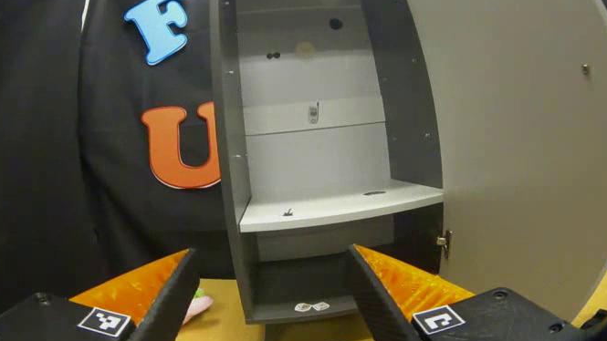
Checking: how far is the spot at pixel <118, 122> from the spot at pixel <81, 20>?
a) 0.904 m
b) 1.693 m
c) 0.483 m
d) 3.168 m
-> c)
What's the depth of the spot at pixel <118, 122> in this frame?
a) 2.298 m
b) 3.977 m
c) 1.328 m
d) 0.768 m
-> d)
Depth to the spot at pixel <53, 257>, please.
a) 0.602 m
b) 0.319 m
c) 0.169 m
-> a)
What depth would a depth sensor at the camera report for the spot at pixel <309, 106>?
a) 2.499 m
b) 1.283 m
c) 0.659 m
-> c)
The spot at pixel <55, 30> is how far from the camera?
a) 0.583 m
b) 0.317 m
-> a)
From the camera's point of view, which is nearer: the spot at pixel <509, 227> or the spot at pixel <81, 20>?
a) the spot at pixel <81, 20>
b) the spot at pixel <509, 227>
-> b)
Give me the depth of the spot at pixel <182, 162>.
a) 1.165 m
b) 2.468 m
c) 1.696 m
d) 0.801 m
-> d)
